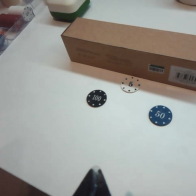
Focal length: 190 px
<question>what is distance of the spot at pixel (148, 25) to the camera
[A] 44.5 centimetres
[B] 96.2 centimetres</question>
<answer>A</answer>
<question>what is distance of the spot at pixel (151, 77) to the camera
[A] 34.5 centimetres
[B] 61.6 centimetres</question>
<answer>A</answer>
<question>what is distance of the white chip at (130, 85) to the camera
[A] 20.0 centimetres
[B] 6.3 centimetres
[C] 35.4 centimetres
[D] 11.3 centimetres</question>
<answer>C</answer>
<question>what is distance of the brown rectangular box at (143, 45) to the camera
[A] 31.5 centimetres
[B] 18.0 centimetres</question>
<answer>A</answer>
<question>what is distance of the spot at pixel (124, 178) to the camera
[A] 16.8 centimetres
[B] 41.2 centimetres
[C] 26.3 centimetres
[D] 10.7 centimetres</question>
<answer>C</answer>
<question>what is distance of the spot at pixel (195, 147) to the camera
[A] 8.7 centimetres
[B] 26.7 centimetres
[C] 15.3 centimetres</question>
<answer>B</answer>
